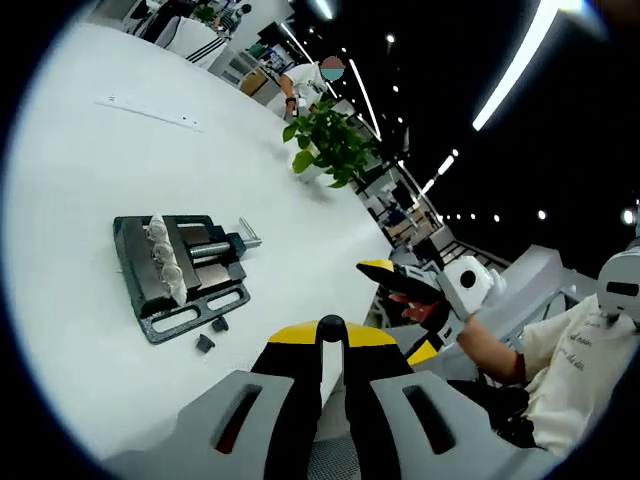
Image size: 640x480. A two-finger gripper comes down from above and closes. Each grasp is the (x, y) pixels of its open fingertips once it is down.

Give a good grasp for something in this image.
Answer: [[196, 358], [209, 333]]

